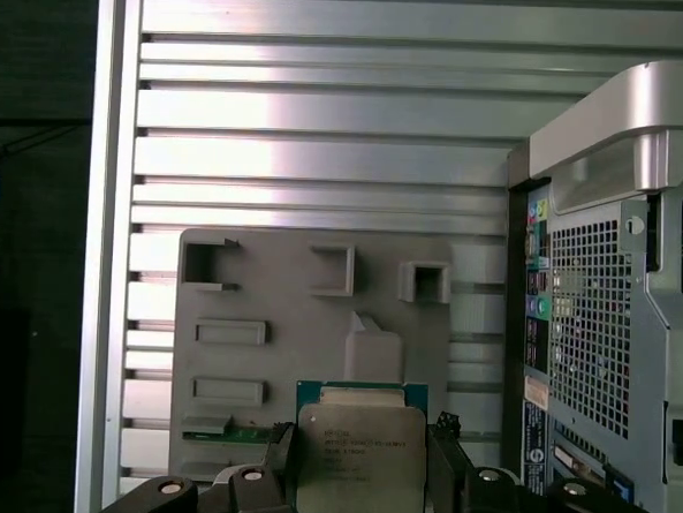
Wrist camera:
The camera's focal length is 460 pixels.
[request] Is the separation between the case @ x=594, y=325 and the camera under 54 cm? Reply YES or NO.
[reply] YES
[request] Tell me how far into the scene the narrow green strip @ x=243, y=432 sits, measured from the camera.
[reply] 34.7 cm
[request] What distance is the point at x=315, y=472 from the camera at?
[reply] 15.1 cm
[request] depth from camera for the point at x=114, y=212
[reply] 37.4 cm
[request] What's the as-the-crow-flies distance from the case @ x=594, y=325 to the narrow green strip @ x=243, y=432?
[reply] 25.5 cm
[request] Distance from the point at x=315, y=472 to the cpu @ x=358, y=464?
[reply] 1.5 cm
